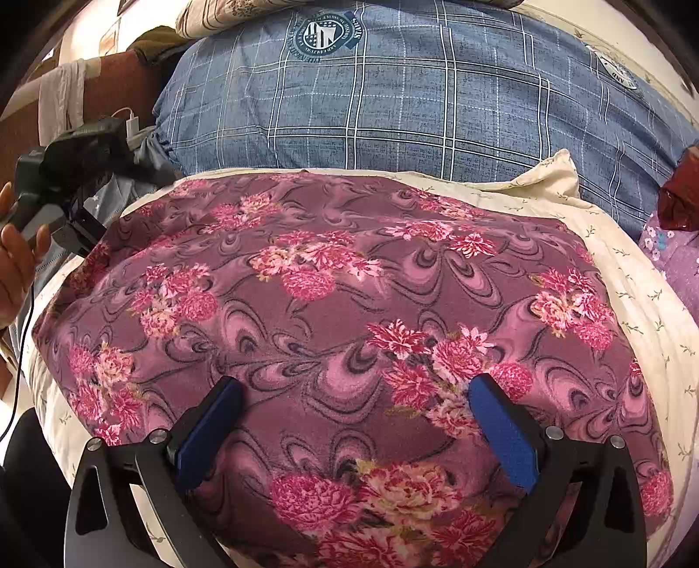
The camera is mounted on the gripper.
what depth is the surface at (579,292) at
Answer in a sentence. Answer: The surface at (579,292) sits 11.5 cm from the camera.
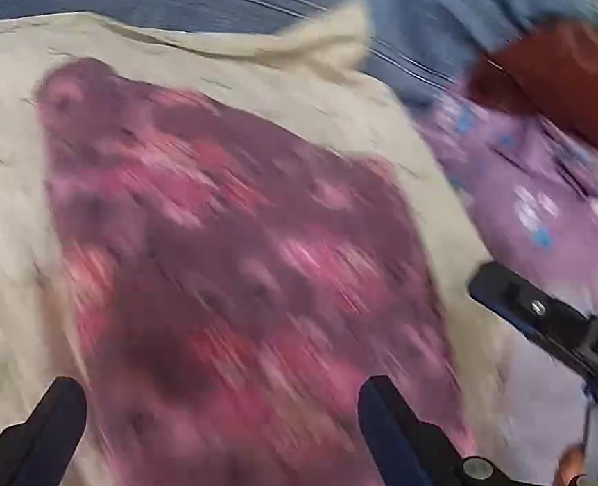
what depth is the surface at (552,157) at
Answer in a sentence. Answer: The surface at (552,157) sits 49.2 cm from the camera.
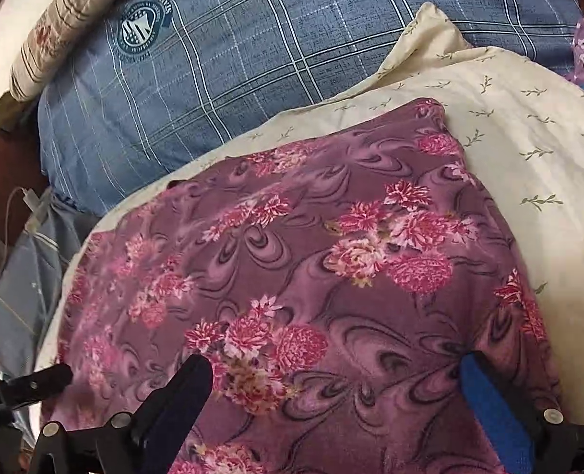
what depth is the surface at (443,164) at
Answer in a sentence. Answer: The surface at (443,164) sits 13.6 cm from the camera.
